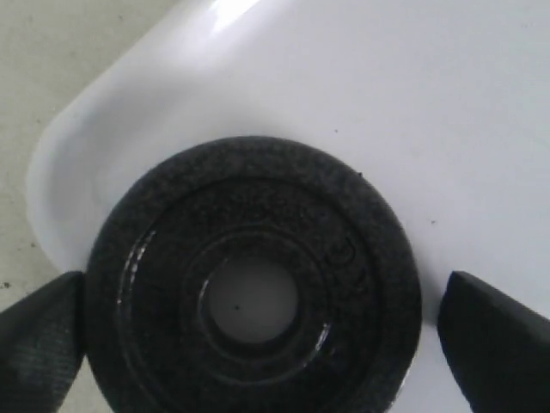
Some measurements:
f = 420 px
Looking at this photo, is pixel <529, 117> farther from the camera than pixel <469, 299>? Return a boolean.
True
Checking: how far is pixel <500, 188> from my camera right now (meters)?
0.132
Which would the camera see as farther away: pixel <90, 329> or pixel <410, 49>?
pixel <410, 49>
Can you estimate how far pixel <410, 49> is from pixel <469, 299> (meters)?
0.076
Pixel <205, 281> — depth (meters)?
0.113
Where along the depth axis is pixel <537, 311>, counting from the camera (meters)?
0.134
